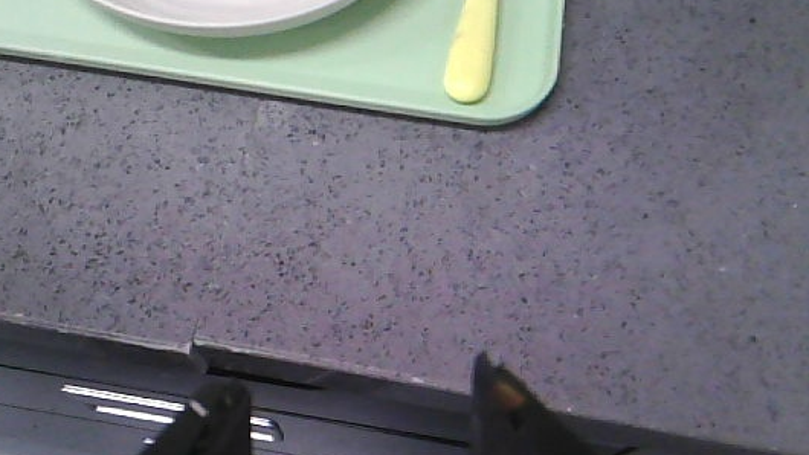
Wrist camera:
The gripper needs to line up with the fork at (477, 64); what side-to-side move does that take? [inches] 2.4 in to the right.
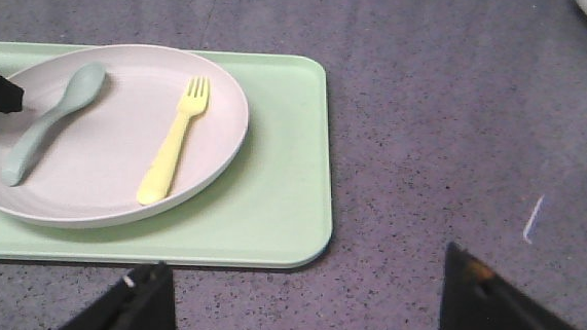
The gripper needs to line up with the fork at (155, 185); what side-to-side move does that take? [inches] 4.4 in to the left.
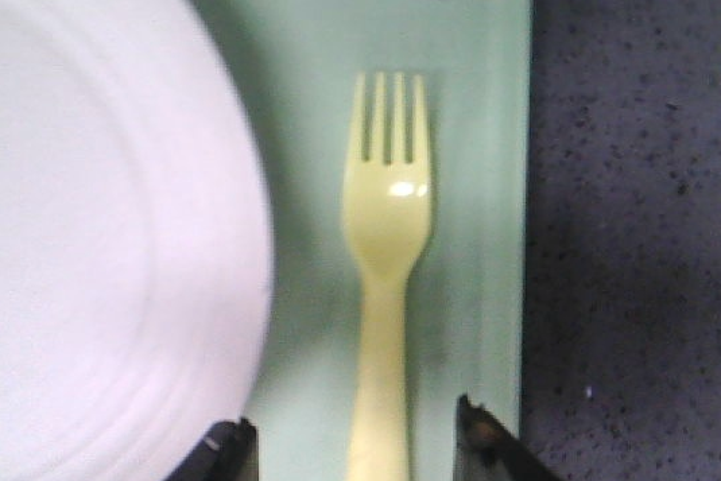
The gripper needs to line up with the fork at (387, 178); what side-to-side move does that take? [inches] 0.4 in to the right.
